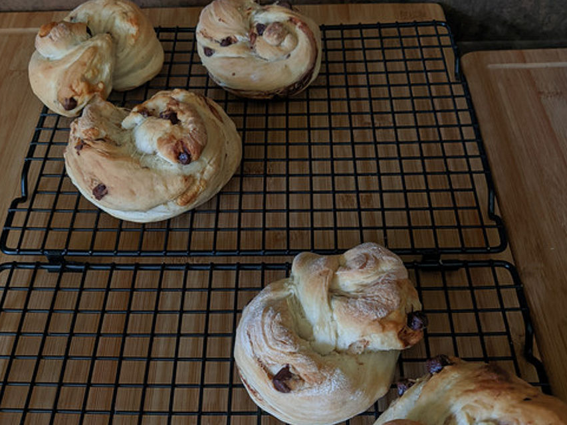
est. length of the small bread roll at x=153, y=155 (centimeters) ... 12.7
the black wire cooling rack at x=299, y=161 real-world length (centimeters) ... 37.5
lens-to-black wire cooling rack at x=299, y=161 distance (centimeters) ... 67.2
